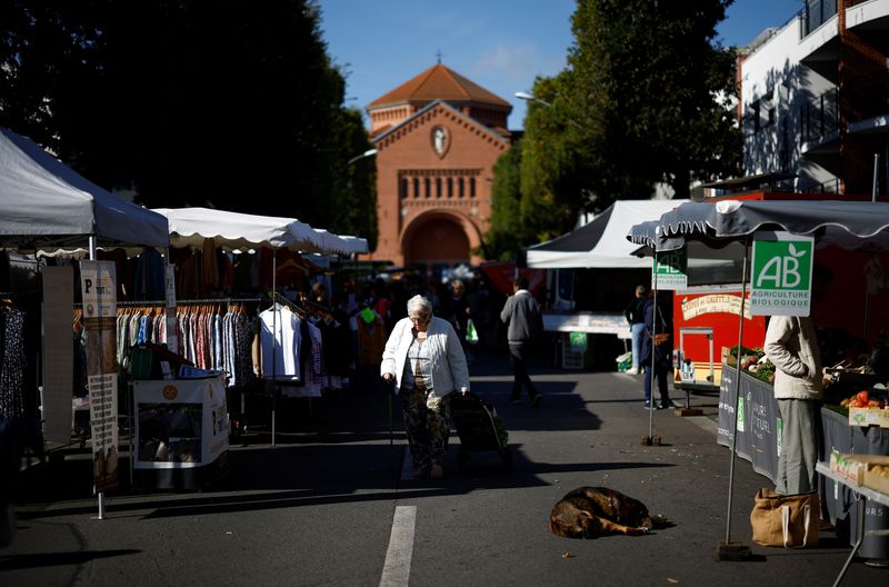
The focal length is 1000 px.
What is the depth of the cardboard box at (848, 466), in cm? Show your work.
Opposite edges: (829, 463), (864, 469)
Actual size: about 20.4 cm
Size in pixels = sqrt((864 - 829)^2 + (469 - 463)^2) = 36 px
Depth = focal length * actual size / size in pixels = 1000 * 20.4 / 36 = 566.7 cm
